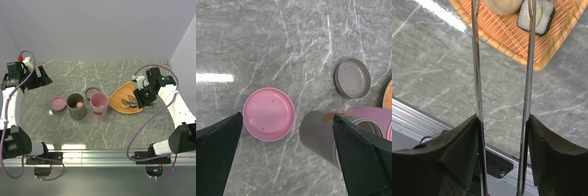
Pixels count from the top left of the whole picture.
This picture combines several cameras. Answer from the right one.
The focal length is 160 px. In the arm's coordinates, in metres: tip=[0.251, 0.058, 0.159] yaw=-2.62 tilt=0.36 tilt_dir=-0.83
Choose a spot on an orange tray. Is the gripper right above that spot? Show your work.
Orange tray: at (554, 45)
Where the gripper would land: (513, 64)
Gap right in the image ≈ 0.059 m
Gap up in the image ≈ 0.042 m
Image right, in the arm's axes = (cos(yaw), sin(yaw)) = (cos(-2.62), sin(-2.62)) = (-0.867, -0.498)
Image up, in the arm's axes = (-sin(yaw), cos(yaw)) = (0.498, -0.867)
Move = gap right · image right + gap up · image up = 0.059 · (-0.867, -0.498) + 0.042 · (0.498, -0.867) = (-0.030, -0.066) m
Goal = tip + move = (0.251, 0.058) + (-0.030, -0.066) = (0.221, -0.008) m
Length of the move = √((-0.030)² + (-0.066)²) = 0.072 m
Lined up (within 0.02 m)? 0.072 ≥ 0.02, so no
